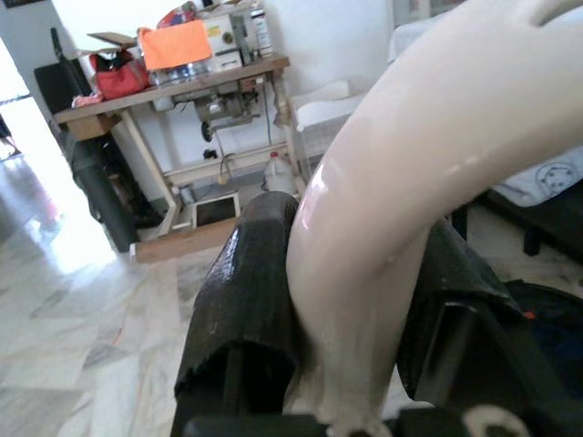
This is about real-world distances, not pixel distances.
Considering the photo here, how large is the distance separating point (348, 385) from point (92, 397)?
4.190 feet

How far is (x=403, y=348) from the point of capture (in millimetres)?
70

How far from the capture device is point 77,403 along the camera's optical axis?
1070 mm

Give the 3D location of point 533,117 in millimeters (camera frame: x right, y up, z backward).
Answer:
(37, 15, -56)

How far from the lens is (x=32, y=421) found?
3.441 feet

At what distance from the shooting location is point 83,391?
110.2cm

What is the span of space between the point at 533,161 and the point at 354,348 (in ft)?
0.14

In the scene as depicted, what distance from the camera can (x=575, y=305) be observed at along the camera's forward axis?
2.563ft

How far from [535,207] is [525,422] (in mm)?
830

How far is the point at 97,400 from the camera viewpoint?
106.4 cm

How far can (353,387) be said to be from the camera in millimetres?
68

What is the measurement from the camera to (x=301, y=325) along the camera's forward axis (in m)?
0.06

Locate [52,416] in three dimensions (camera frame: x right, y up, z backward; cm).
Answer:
(-68.0, -57.7, -105.0)

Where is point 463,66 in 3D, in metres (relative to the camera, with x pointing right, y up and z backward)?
(0.028, 0.024, -0.060)

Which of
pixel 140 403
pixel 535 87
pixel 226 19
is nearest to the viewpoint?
pixel 535 87

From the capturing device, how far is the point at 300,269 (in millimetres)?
60

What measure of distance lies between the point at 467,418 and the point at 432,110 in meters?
0.05

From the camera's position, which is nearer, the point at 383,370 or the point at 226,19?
the point at 383,370

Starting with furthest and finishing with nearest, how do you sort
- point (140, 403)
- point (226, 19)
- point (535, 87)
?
point (226, 19) > point (140, 403) > point (535, 87)

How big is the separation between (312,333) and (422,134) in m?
0.04

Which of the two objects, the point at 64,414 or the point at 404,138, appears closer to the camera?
the point at 404,138

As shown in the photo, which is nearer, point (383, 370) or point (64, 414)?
point (383, 370)
